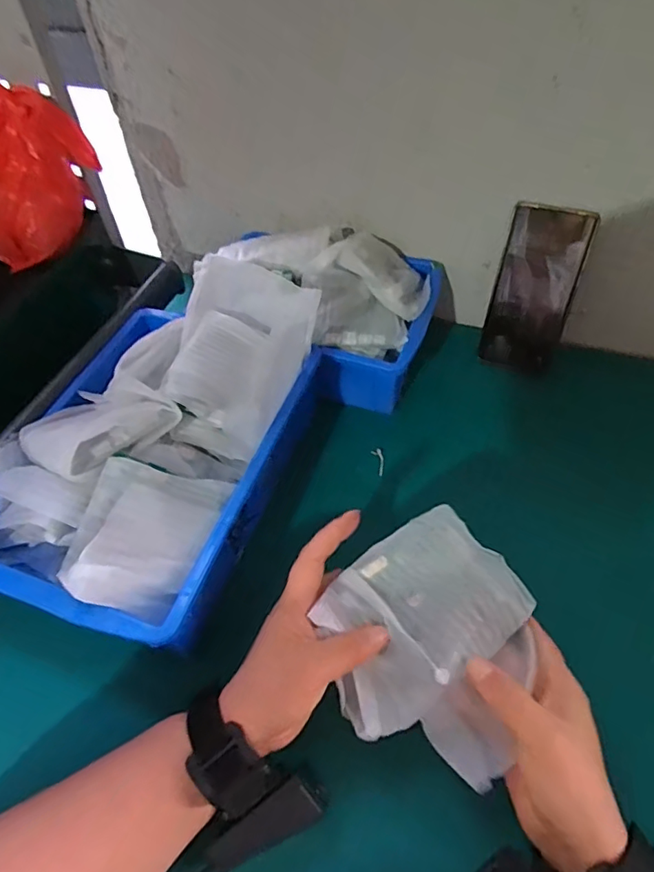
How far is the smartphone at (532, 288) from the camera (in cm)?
53.5
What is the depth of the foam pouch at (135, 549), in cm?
38.1
